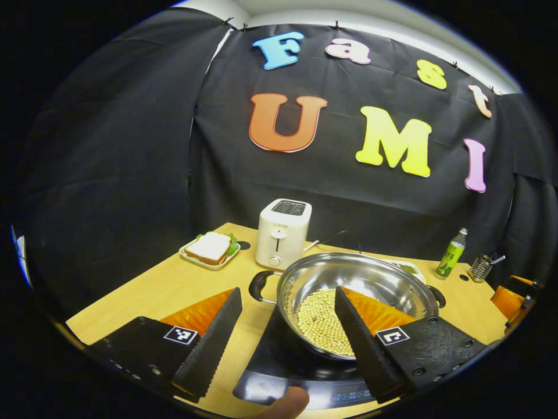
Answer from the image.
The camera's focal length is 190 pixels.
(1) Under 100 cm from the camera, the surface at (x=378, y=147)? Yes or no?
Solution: yes
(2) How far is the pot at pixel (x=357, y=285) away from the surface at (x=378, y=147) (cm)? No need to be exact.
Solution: ~62 cm
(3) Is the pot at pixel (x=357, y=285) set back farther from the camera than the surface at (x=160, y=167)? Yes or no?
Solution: no
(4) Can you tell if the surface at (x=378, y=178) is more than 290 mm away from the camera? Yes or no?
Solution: yes
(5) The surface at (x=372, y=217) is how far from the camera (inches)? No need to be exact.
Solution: ~27 in
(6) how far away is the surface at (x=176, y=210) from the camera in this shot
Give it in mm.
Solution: ~744 mm
